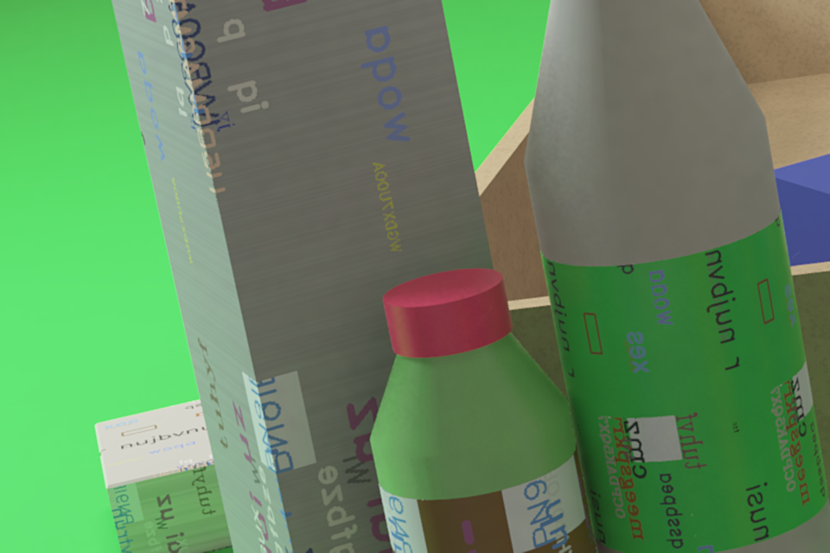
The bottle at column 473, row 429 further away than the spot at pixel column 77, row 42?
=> nope
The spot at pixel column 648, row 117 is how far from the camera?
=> 27.7 inches
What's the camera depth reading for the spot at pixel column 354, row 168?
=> 29.4 inches
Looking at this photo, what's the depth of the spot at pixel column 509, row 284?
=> 39.7 inches
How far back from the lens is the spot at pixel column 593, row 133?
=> 27.8 inches
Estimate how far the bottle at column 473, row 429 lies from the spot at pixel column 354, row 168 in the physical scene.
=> 3.0 inches
